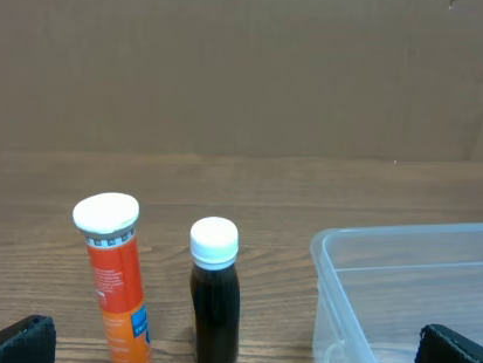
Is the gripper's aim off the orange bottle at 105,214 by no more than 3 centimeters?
No.
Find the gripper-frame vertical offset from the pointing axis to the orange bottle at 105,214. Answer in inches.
Down: 0.8 inches.
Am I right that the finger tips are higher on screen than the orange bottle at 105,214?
No.
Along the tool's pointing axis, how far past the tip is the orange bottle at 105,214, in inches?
Roughly 4.1 inches.
